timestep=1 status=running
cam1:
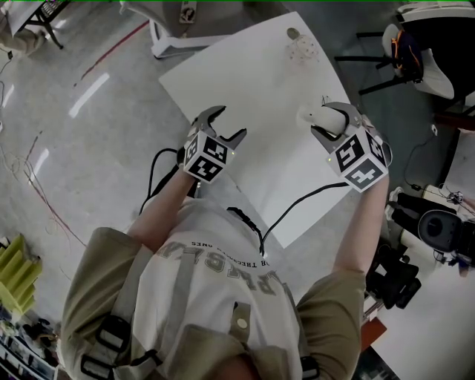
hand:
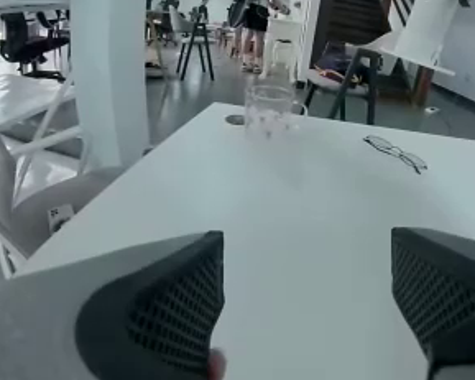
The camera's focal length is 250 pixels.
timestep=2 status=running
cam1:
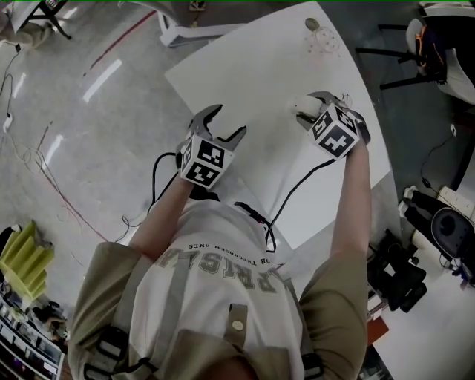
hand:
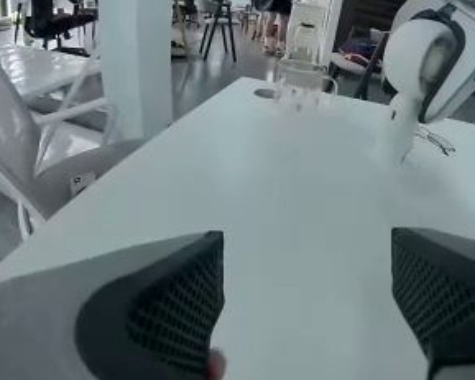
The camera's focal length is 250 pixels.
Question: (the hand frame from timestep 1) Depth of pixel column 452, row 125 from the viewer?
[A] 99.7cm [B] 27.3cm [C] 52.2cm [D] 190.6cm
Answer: D

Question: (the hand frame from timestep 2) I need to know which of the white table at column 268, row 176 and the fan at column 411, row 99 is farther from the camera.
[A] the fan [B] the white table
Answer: B

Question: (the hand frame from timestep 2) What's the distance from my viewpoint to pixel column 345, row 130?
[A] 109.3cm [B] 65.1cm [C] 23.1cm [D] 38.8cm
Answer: D

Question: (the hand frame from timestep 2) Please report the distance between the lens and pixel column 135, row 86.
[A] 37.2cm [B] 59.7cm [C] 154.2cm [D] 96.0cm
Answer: D

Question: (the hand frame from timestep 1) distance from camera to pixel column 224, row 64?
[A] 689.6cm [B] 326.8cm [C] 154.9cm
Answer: B

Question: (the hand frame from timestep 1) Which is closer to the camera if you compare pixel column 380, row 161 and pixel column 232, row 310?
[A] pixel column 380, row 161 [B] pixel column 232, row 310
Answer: B

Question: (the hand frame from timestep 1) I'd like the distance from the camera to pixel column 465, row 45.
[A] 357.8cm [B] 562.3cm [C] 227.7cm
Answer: C

